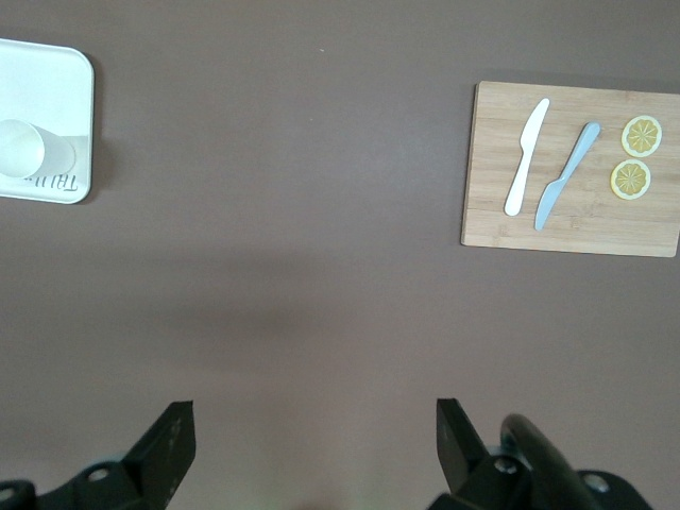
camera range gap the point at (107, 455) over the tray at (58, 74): 89 mm.
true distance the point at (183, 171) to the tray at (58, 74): 217 mm.
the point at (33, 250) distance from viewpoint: 625 mm.
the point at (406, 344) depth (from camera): 655 mm.
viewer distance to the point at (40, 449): 670 mm.
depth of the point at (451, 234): 632 mm.
